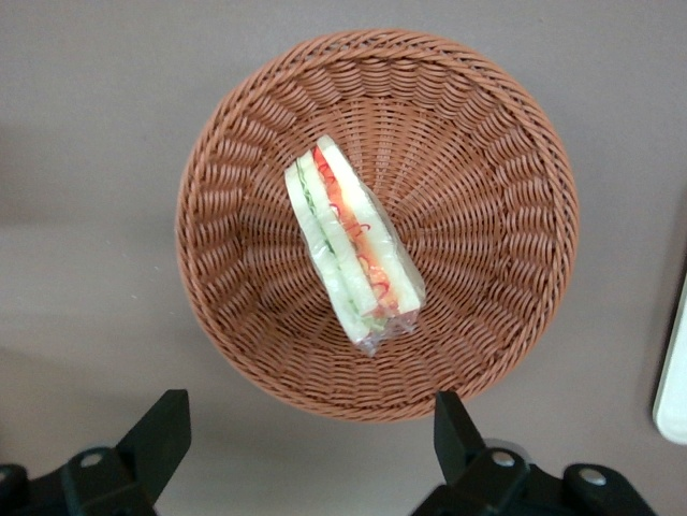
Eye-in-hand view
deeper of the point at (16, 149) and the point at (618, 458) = The point at (618, 458).
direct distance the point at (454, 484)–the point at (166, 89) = 0.343 m.
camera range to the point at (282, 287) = 0.356 m.
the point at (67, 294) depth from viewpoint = 0.373 m.
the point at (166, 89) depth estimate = 0.326 m.
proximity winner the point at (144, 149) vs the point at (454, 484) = The point at (454, 484).
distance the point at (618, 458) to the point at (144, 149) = 0.530 m.
